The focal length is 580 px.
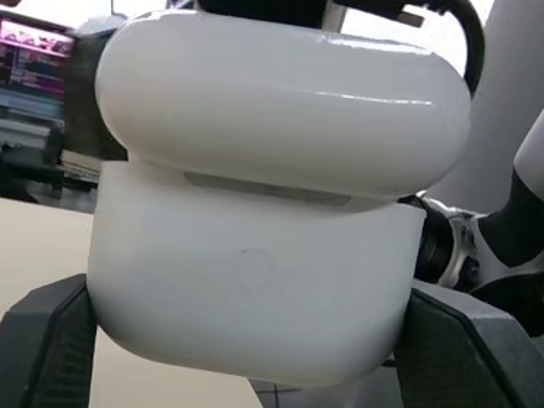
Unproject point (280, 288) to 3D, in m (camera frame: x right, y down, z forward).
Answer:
(0.001, 0.013, 0.085)

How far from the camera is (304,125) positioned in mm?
76

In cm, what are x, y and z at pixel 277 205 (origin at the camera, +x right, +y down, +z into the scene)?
(0.1, 0.0, 8.5)

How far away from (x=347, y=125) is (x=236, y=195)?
19 millimetres

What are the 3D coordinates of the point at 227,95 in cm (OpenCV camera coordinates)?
(-0.6, -1.4, 7.5)

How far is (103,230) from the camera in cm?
8.8

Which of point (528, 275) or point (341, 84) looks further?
point (528, 275)

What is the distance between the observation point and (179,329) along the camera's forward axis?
0.085m

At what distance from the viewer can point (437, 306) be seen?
0.088 m

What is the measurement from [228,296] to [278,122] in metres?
0.027

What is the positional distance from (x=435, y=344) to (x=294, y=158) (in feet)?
0.110

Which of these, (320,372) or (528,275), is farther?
(528,275)

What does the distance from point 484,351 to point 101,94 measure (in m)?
0.060

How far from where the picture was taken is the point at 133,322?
8.6cm

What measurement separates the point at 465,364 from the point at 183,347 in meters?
0.040

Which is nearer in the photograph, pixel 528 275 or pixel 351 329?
pixel 351 329

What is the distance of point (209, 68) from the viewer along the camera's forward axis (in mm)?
75

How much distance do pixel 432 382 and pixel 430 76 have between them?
42mm

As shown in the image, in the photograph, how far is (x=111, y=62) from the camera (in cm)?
7.6

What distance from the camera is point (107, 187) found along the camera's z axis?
0.088 metres

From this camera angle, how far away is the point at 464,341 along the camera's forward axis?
7.6cm
